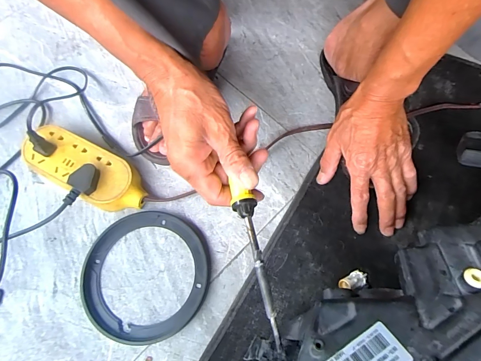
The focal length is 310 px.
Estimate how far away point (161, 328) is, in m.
0.386
